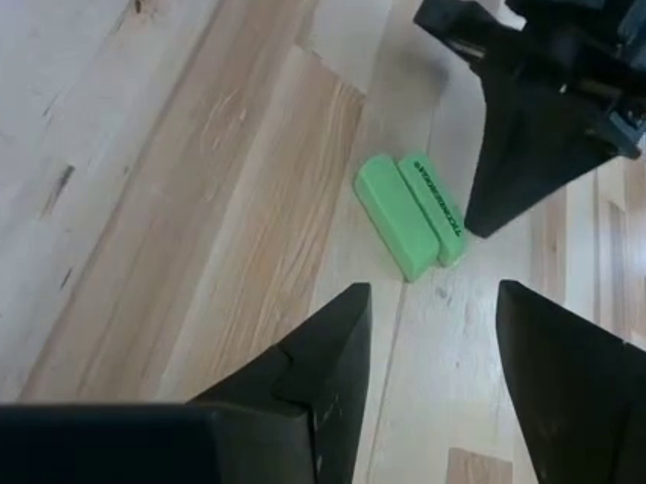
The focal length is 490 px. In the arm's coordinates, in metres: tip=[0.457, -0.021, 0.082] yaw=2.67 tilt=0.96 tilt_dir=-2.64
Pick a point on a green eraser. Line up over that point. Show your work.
Green eraser: at (382, 193)
Spot straight below the gripper: (259, 347)
Gap right in the image ~ 0.047 m
Gap up in the image ~ 0.072 m
Image right, in the arm's axes = (cos(yaw), sin(yaw)) = (cos(2.67), sin(2.67)) = (-0.891, 0.454)
Image up, in the arm's axes = (-sin(yaw), cos(yaw)) = (-0.454, -0.891)
Move = gap right * image right + gap up * image up = 0.047 * (-0.891, 0.454) + 0.072 * (-0.454, -0.891) = (-0.075, -0.043) m
New position = tip + move = (0.457, -0.021) + (-0.075, -0.043) = (0.382, -0.064) m
Distance to move = sqrt((-0.075)**2 + (-0.043)**2) = 0.086 m
Lined up to begin with (within 0.02 m)? 0.086 >= 0.02, so no
